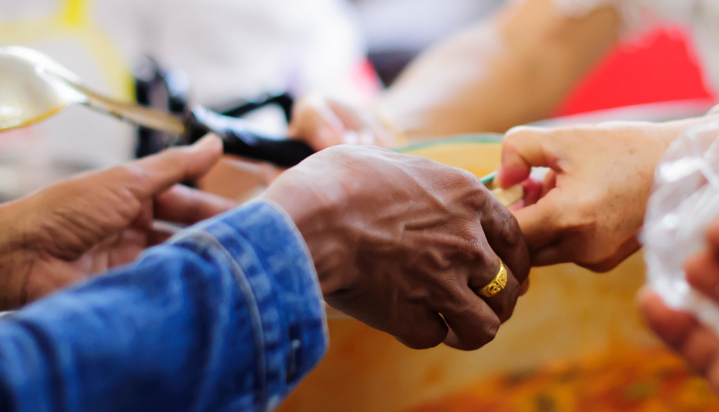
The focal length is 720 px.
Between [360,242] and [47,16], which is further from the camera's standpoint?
[47,16]

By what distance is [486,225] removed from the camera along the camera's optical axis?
52cm

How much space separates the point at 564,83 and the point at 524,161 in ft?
1.83

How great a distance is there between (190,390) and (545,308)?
60cm

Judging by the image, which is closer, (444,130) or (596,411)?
(596,411)

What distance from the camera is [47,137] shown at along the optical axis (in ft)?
4.39

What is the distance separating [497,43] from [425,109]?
0.17 m

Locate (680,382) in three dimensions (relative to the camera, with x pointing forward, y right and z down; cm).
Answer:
(84, 38, 21)

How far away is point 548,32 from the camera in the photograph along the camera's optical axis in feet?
3.39

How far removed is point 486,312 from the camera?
53 cm

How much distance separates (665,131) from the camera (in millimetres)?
584

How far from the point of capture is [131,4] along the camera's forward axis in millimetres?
1331

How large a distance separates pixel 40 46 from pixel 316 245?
1.06 metres

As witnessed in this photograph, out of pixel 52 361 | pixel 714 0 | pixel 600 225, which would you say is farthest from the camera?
pixel 714 0

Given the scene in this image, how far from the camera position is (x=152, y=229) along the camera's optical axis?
2.28 ft

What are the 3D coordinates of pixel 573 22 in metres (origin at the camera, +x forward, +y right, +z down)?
(1.02, 0.31, -0.27)

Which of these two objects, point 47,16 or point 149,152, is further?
point 47,16

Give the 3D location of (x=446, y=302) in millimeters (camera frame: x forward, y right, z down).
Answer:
(512, 62, 68)

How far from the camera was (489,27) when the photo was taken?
1.10 meters

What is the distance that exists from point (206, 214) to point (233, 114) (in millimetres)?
108

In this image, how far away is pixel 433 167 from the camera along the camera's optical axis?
0.50 meters

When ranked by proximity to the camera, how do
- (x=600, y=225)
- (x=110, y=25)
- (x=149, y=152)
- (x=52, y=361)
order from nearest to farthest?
1. (x=52, y=361)
2. (x=600, y=225)
3. (x=149, y=152)
4. (x=110, y=25)

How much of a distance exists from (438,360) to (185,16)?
0.80 metres
